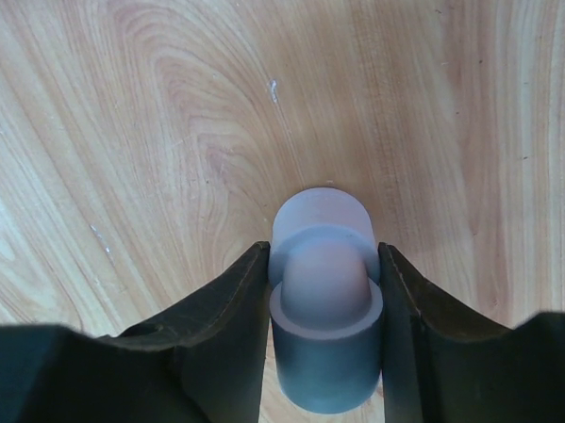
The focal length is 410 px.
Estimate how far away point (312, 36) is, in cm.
12.6
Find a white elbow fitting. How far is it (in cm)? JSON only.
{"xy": [324, 258], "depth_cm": 11.9}
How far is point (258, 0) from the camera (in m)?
0.12
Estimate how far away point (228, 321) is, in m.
0.08
